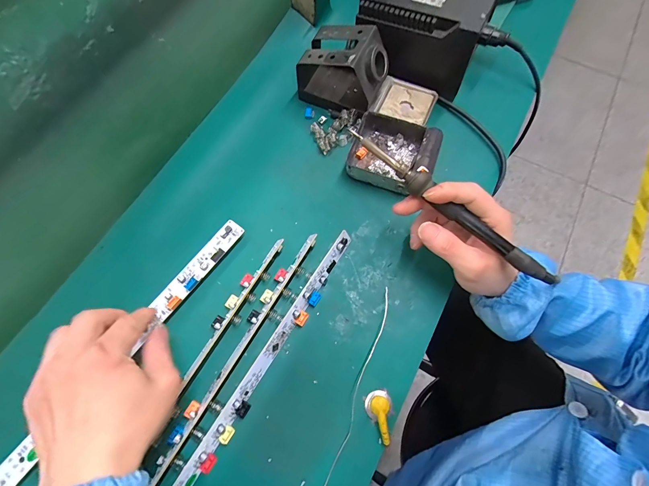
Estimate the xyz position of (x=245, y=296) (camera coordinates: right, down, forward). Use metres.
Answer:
(-0.077, 0.052, 0.314)

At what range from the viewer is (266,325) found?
31.5cm

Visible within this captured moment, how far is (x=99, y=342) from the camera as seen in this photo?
0.679 feet

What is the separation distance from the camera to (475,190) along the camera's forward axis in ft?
0.86

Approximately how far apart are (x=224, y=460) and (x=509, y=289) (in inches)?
11.55

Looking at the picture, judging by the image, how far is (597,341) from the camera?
12.90 inches

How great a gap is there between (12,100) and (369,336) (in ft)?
1.73

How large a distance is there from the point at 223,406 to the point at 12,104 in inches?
18.02

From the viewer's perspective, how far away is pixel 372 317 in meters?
0.32

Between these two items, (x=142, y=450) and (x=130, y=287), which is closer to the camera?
(x=142, y=450)

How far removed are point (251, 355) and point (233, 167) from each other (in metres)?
0.21

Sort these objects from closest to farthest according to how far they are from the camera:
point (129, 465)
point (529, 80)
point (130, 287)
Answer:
point (129, 465) → point (130, 287) → point (529, 80)

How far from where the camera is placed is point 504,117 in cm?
44.8

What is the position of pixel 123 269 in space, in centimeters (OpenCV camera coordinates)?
(-20.6, 2.7, 32.9)

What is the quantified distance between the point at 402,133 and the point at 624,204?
1.20 meters

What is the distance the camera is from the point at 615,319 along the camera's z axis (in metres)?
0.31

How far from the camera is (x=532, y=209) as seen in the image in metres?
1.12

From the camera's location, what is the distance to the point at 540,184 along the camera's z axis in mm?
1161

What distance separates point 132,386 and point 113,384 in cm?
1.1

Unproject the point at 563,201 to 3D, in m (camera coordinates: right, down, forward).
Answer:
(0.834, -0.145, 1.120)

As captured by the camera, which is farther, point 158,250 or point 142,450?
point 158,250

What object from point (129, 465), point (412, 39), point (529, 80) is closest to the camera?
point (129, 465)

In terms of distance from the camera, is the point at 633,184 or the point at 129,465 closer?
the point at 129,465
